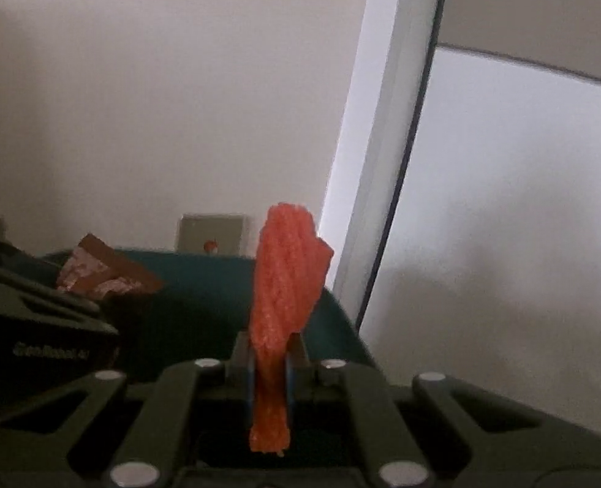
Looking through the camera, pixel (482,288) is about 435 millimetres away.
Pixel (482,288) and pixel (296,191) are 259 millimetres apart.
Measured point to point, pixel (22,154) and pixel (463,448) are 503 millimetres apart.
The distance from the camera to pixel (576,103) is 328 millimetres.
